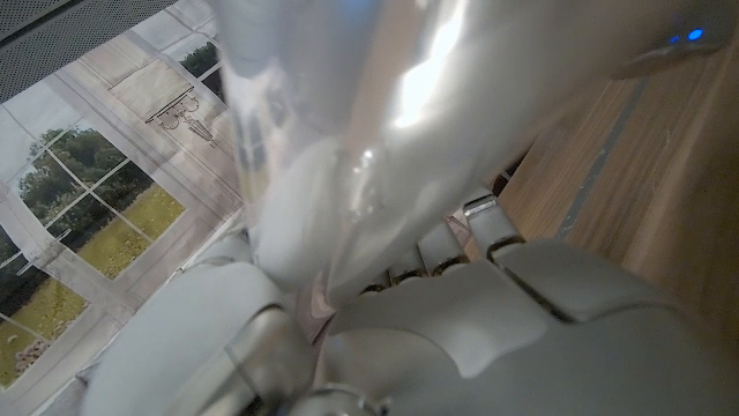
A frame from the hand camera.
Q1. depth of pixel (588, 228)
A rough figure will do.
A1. Around 9 inches.

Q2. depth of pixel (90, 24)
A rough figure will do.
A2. Around 40 inches.

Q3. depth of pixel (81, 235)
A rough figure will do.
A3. Around 17 inches.

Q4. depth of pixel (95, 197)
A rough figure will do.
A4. Around 17 inches.

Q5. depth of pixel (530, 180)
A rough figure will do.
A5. Around 18 inches.

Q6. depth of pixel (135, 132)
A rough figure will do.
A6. Around 19 inches.

